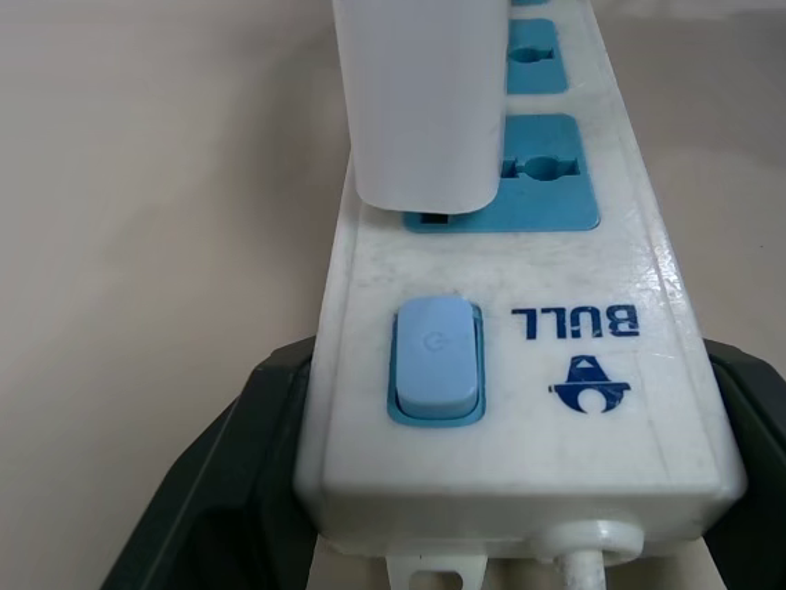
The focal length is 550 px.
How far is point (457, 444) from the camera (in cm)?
6.9
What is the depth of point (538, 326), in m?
0.08
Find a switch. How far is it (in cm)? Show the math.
Pixel: (437, 358)
Edges: (395, 357), (477, 357)
Size in pixels = 477 - 395 = 82 px
Real size ≈ 1.1 cm
Depth = focal length * real size / size in pixels = 550 * 1.1 / 82 = 7.4 cm
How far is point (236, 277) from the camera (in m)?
0.13
